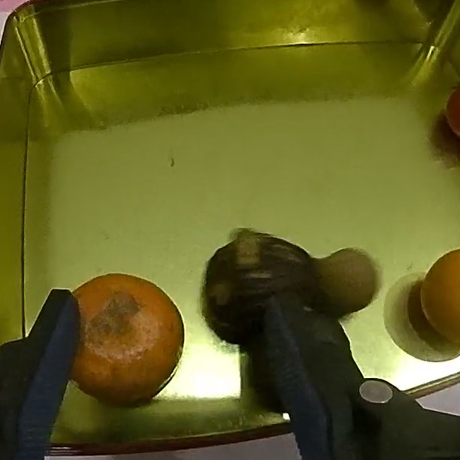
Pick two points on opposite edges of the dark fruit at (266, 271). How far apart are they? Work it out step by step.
Physical size ≈ 3.8 cm
Endpoints: (205, 308), (304, 249)
Size in the image = √((304 − 205)² + (308 − 249)²) = 115 px
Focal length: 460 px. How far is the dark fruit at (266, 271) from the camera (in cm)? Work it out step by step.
Depth = focal length × physical size ÷ size in the image = 460 × 3.8 ÷ 115 = 15.2 cm
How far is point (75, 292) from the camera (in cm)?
14.1
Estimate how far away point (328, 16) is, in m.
0.212
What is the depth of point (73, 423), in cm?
14.6
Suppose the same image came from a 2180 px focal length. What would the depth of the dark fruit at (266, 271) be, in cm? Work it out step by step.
Depth = focal length × physical size ÷ size in the image = 2180 × 3.8 ÷ 115 = 72.0 cm
